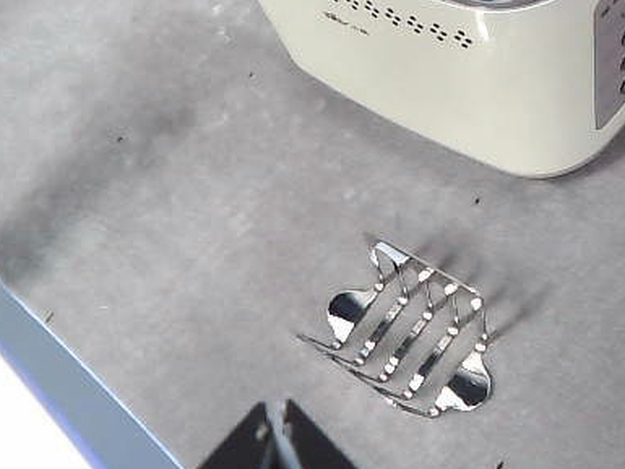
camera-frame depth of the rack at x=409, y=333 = 44.9 cm
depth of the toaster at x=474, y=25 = 33.1 cm
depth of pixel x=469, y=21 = 33.0 cm
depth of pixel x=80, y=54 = 64.9 cm
